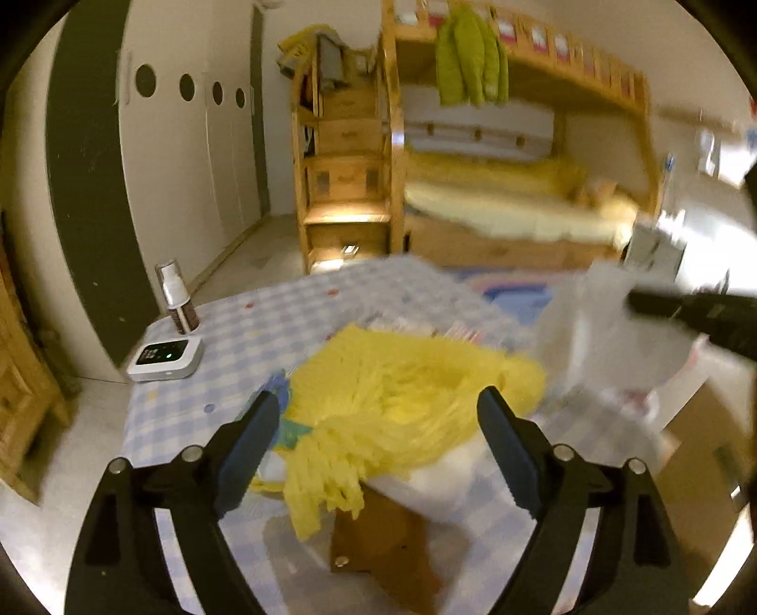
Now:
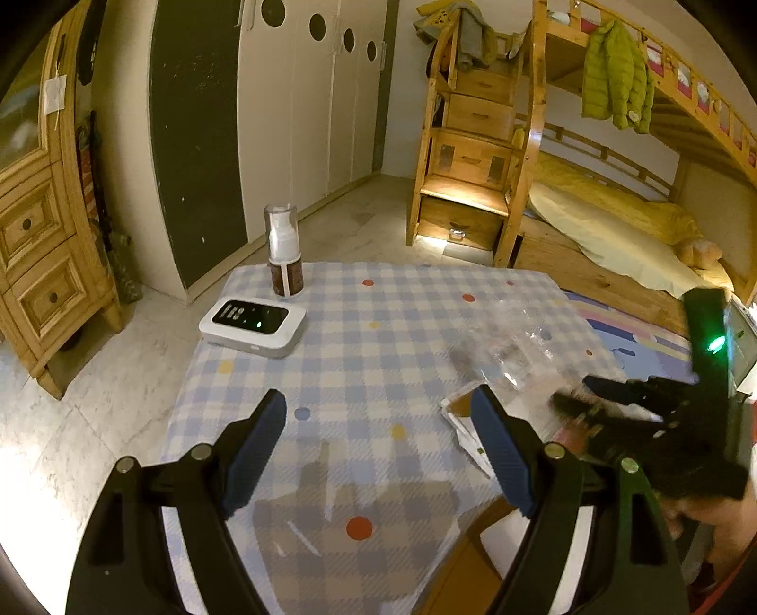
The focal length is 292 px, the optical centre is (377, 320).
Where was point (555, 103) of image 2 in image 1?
[417, 101]
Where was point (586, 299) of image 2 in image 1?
[489, 271]
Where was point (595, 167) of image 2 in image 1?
[471, 149]
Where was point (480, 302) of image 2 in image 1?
[343, 292]
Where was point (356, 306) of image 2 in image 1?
[240, 324]
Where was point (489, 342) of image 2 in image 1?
[352, 319]
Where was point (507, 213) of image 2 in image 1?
[390, 217]
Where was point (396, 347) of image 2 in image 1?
[273, 344]
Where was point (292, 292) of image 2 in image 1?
[191, 329]
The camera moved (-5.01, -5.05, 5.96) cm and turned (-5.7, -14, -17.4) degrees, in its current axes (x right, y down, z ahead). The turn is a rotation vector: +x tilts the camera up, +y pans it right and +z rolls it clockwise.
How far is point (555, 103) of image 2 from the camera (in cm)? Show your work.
Match in image 1: (417, 101)
Lens distortion: too large to triangulate
Estimated depth ≈ 156.1 cm
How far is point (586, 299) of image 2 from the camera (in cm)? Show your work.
Match in image 1: (489, 271)
Lens distortion: too large to triangulate
Estimated depth ≈ 113.8 cm
